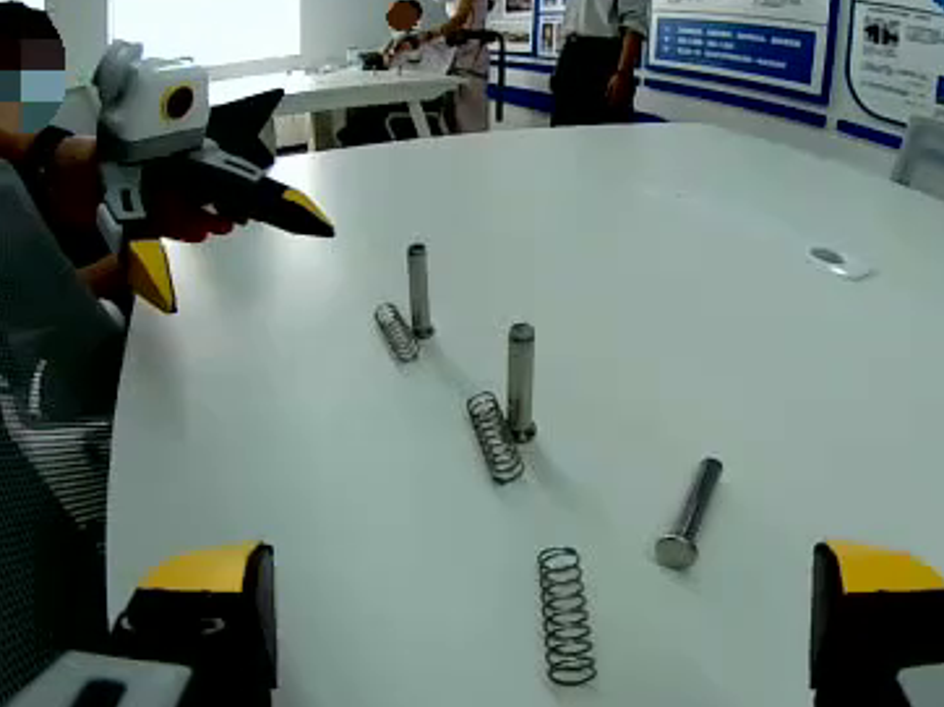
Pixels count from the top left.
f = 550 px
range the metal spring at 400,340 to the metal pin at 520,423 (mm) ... 105
